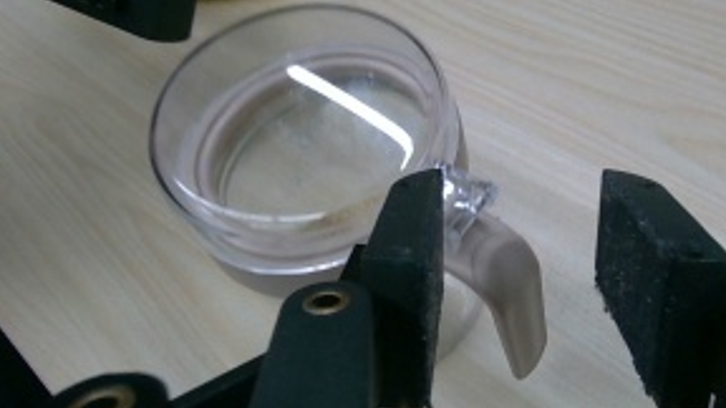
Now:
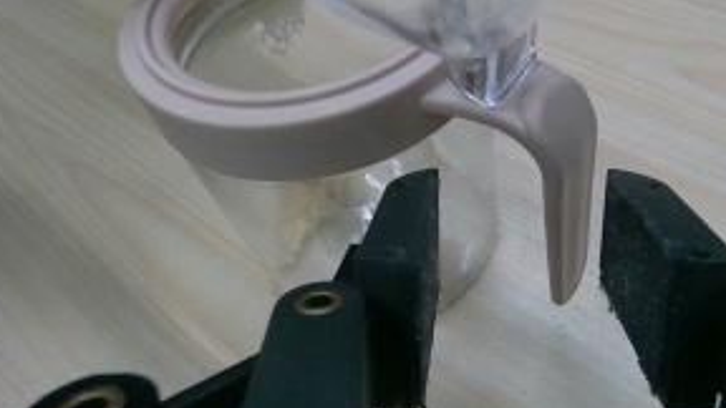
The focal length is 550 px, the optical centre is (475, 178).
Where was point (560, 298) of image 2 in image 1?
[521, 374]
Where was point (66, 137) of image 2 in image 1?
[130, 187]
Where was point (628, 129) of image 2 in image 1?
hidden
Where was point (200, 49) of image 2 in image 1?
[240, 175]
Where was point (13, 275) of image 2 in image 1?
[95, 314]
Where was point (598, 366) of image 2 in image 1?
out of view
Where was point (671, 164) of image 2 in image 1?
hidden
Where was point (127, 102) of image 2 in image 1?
hidden
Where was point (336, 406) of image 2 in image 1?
on the gripper
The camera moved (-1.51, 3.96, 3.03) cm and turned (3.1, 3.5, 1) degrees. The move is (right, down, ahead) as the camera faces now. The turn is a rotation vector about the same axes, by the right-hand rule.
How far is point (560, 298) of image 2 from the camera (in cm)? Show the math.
In image 1: (521, 374)
Lens distortion: small
Corrected for the turn = (521, 374) rotated by (-3.1, -3.5, -1) degrees = (492, 407)
Shift in y = 407 - 298 = 109 px
Pixels from centre = 407 - 178 = 229 px
Depth = (focal length * move down - pixels from centre * move ahead) / shift = (550 * 3.96 - 229 * 3.03) / 109 = (2178 - 693.87) / 109 = 1484.13 / 109 = 13.6 cm
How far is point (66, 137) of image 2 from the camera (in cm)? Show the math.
In image 1: (130, 187)
Lens distortion: small
Corrected for the turn = (130, 187) rotated by (-3.1, -3.5, -1) degrees = (81, 224)
Shift in y = 224 - 137 = 87 px
Pixels from centre = 224 - 178 = 46 px
Depth = (focal length * move down - pixels from centre * move ahead) / shift = (550 * 3.96 - 46 * 3.03) / 87 = (2178 - 139.38) / 87 = 2038.62 / 87 = 23.4 cm
